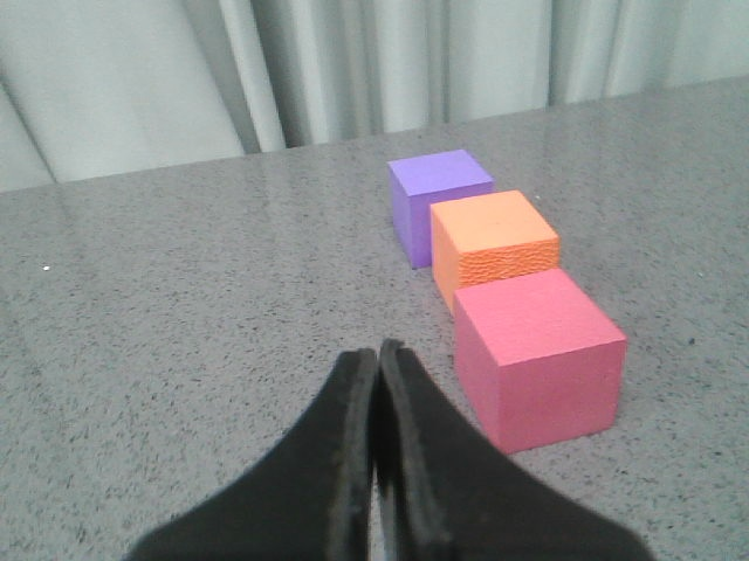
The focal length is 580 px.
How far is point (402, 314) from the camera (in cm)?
37.4
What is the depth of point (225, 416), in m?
0.32
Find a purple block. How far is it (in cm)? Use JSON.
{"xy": [427, 180], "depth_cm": 40.2}
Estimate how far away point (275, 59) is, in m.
0.61
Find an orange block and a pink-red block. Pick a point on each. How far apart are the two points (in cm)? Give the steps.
Orange block: at (493, 236), depth ≈ 33.2 cm
Pink-red block: at (540, 353), depth ≈ 25.1 cm
Offset in the image plane ≈ 5.4 cm
Depth offset = 33.2 - 25.1 = 8.1 cm
Total distance = sqrt(offset in the image plane^2 + depth offset^2) = sqrt(5.4^2 + 8.1^2) = 9.7 cm
